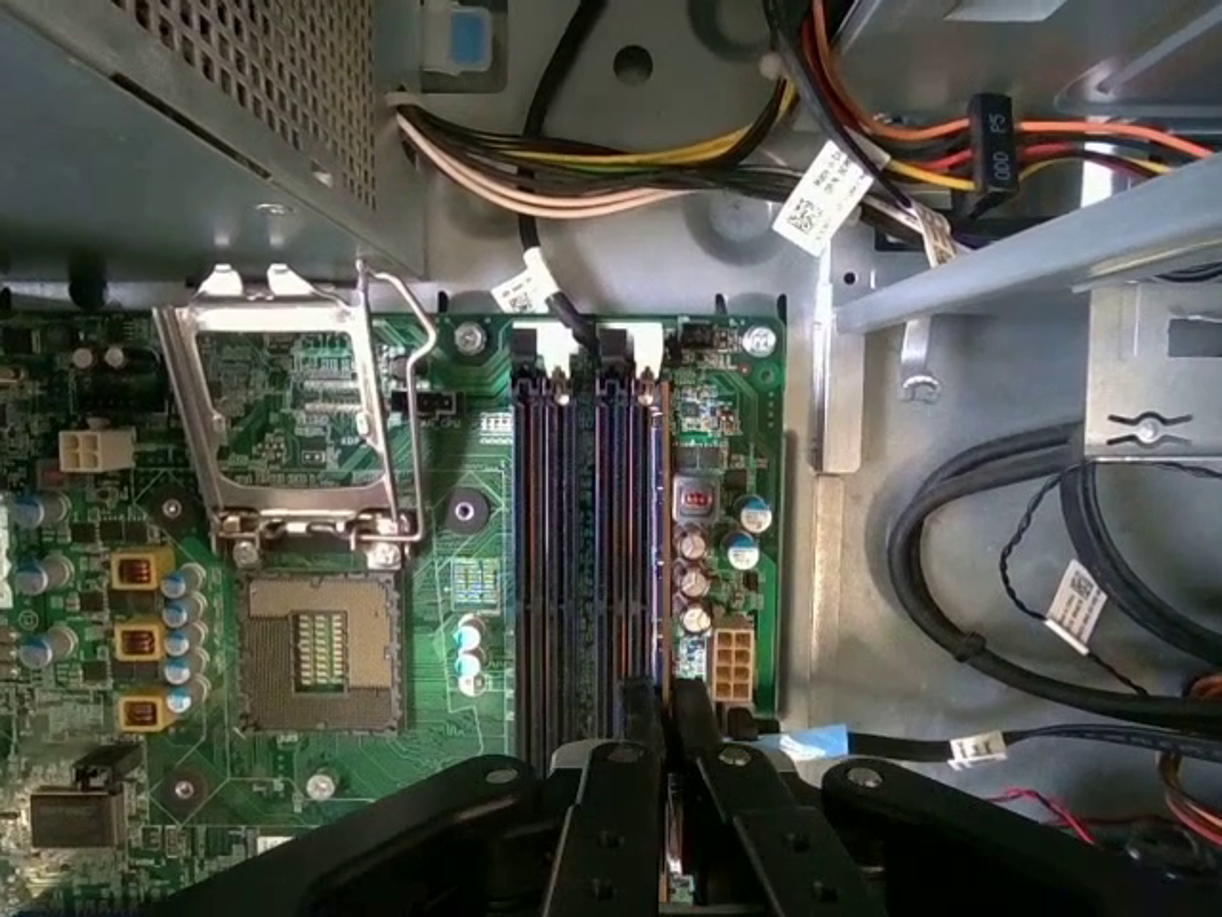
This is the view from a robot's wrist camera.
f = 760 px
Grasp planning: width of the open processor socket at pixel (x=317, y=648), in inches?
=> 1.5 inches
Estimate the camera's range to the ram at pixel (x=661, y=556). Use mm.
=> 184 millimeters
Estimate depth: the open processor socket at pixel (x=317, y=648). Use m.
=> 0.193 meters
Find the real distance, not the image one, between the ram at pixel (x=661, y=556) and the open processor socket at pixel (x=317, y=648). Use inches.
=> 3.6 inches
